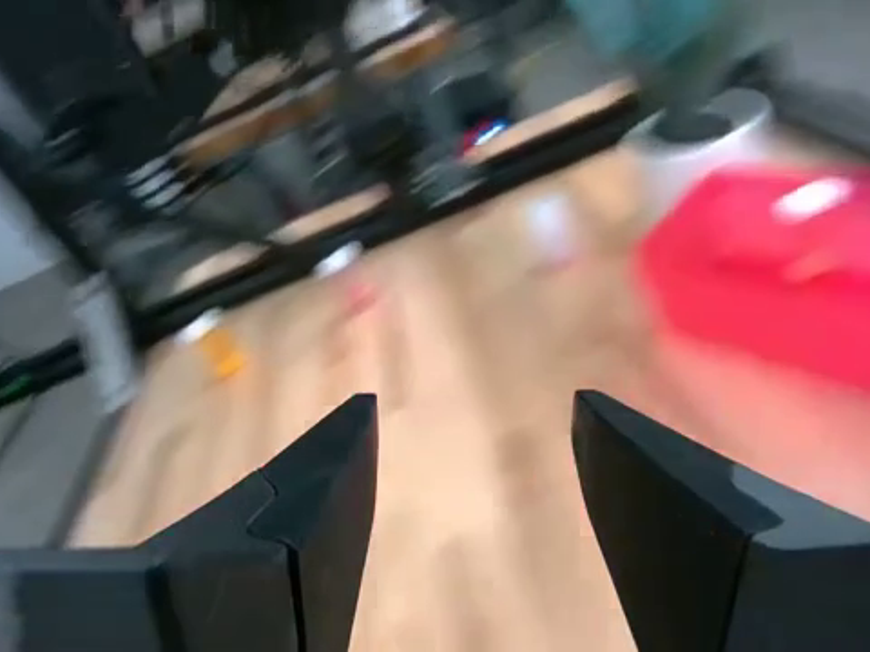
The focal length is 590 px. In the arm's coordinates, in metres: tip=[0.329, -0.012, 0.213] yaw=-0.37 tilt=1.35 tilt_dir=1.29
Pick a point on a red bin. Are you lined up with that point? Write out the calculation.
Red bin: at (831, 270)
Going straight down, the gripper lands: below the image
Error right in the image ≈ 0.200 m
Error up in the image ≈ 0.277 m
Image right, in the arm's axes = (cos(yaw), sin(yaw)) = (cos(-0.37), sin(-0.37)) = (0.932, -0.362)
Image up, in the arm's axes = (-sin(yaw), cos(yaw)) = (0.362, 0.932)
Move = error right × image right + error up × image up = 0.200 × (0.932, -0.362) + 0.277 × (0.362, 0.932) = (0.287, 0.186) m
Target = tip + move = (0.329, -0.012) + (0.287, 0.186) = (0.616, 0.174) m
Distance to move = √(0.287² + 0.186²) = 0.342 m
Lined up (within 0.02 m)? 0.342 ≥ 0.02, so no
